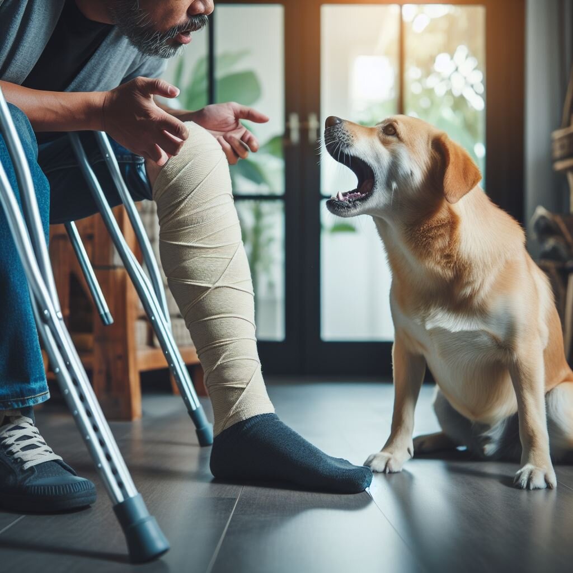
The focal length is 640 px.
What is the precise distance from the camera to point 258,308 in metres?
3.19

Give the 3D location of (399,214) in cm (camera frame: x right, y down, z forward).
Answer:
(23, -14, 127)

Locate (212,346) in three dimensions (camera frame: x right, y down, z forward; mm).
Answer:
(-125, 102, 1080)

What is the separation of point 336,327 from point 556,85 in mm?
1540

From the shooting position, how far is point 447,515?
2.95 ft

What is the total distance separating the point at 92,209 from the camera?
1415mm

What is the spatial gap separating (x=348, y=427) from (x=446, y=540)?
89 centimetres

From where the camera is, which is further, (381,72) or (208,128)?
(381,72)

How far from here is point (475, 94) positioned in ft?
10.2

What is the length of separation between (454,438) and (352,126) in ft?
2.32

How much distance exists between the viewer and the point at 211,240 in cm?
110

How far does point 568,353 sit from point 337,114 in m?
1.55

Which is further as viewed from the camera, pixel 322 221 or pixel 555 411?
pixel 322 221

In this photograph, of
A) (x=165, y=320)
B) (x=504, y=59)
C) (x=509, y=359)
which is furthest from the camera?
(x=504, y=59)

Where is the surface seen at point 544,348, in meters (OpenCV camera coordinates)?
(0.50, 0.12, 1.23)

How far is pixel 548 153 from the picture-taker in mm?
2994

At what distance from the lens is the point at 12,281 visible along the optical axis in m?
0.86

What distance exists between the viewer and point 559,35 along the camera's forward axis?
2.98 meters

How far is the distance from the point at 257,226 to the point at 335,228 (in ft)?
1.26

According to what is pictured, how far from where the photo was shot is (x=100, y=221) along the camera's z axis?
1921 millimetres

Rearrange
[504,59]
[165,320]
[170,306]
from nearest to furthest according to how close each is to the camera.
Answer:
[165,320] < [170,306] < [504,59]

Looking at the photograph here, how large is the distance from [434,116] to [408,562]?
8.96ft
